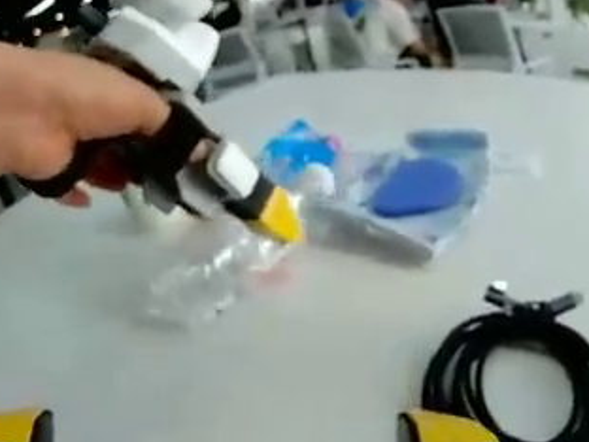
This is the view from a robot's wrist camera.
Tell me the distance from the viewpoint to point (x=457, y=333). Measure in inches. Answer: 8.1 in.
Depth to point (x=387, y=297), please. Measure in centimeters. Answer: 25.9 cm.
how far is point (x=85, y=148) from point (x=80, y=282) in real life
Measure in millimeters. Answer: 192 mm.
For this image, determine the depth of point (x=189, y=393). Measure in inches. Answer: 8.2 in.
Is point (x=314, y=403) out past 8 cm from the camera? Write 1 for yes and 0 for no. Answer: 1
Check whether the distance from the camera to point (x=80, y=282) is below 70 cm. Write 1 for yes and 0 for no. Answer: 1
